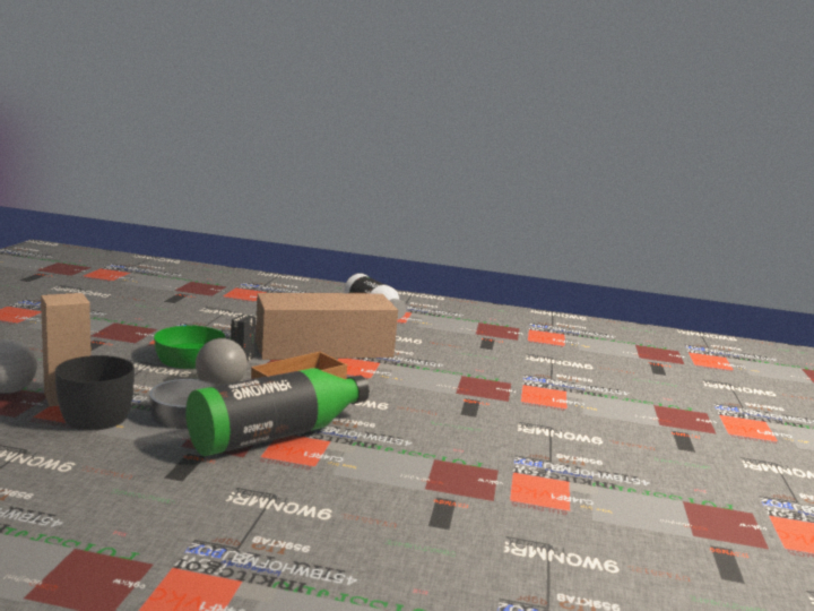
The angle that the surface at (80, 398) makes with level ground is 87 deg.
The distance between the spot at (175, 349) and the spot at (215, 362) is 8.8 centimetres.
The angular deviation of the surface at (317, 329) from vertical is 0 deg.
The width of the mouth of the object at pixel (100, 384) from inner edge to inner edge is 7.1 centimetres.
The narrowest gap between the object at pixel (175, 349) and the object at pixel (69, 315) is 10.1 centimetres.
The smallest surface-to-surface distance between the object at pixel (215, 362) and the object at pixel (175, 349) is 2.6 centimetres.
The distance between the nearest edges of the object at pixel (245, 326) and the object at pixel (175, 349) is 0.6 centimetres.
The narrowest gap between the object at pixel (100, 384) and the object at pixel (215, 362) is 8.1 centimetres.
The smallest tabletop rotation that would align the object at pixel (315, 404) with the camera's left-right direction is 39 deg.
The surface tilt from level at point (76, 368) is 89 deg.
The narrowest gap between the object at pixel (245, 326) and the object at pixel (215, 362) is 4.6 centimetres.
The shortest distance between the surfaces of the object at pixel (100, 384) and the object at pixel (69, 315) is 0.5 centimetres.
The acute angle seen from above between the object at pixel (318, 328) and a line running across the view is 17 deg.
